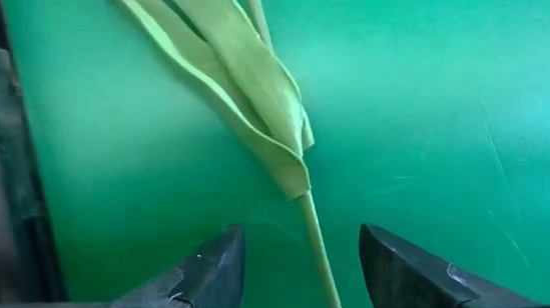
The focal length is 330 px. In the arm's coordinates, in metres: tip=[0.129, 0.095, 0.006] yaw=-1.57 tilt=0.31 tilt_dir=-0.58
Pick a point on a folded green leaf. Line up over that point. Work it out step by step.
Folded green leaf: pixel (248, 90)
Spot straight below the gripper: (293, 230)
Offset right in the image ≈ -0.018 m
Offset up in the image ≈ 0.050 m
Image right, in the arm's axes = (cos(yaw), sin(yaw)) = (cos(-1.57), sin(-1.57)) = (0.001, -1.000)
Image up, in the arm's axes = (-sin(yaw), cos(yaw)) = (1.000, 0.001)
Move = offset right × image right + offset up × image up = -0.018 × (0.001, -1.000) + 0.050 × (1.000, 0.001) = (0.050, 0.018) m
New position = tip + move = (0.129, 0.095) + (0.050, 0.018) = (0.179, 0.113) m
Distance to move = √(0.050² + 0.018²) = 0.053 m
Lined up to begin with (within 0.02 m)? 0.053 ≥ 0.02, so no
